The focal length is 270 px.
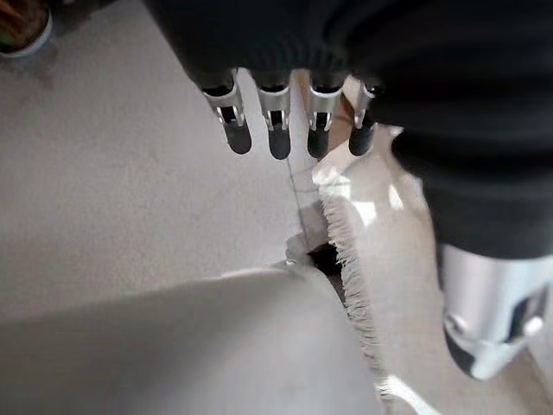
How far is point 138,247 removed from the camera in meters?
0.567

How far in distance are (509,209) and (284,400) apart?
0.379 feet

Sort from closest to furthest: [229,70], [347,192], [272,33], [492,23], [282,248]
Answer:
[492,23]
[272,33]
[229,70]
[347,192]
[282,248]

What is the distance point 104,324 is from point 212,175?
1.587 feet

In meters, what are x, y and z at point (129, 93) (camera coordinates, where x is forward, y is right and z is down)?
(0.638, -0.360, -0.304)

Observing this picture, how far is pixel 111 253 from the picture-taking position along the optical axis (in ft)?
1.878

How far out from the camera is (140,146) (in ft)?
1.998

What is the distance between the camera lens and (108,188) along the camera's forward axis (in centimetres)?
60.0

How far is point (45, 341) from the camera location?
0.381 ft

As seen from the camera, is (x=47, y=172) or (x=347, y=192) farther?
(x=47, y=172)

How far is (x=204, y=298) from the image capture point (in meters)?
0.131

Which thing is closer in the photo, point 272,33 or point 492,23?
point 492,23

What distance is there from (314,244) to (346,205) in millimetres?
196

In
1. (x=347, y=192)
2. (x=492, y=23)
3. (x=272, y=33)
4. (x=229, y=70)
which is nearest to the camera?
(x=492, y=23)

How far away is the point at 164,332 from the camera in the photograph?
0.122 metres

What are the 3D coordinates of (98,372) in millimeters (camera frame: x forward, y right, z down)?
(102, -70, 56)

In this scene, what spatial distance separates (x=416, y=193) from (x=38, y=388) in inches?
12.28

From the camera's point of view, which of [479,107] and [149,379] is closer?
[479,107]

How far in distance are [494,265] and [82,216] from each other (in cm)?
72.2

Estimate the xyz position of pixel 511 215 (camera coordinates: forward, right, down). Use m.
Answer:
(0.061, 0.051, -0.002)

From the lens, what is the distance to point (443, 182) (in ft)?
0.213

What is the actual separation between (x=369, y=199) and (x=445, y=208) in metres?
0.258

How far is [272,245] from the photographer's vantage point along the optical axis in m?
0.531
